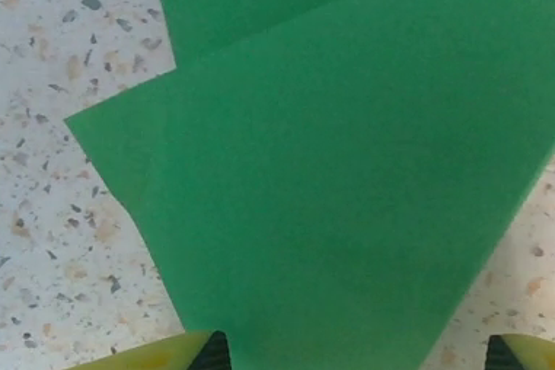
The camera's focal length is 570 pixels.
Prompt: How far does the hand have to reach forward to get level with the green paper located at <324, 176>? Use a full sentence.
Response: Only counting the approach direction, the green paper located at <324, 176> is forward of the fingertip plane by 32 millimeters.

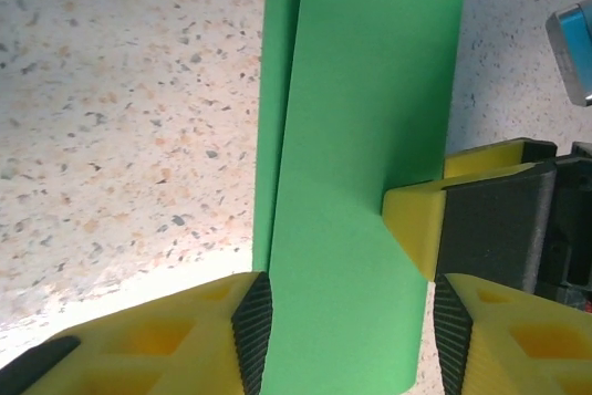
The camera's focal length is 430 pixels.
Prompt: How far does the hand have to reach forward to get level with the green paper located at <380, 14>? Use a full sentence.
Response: Only counting the approach direction, the green paper located at <380, 14> is forward of the fingertip plane by 120 millimeters.

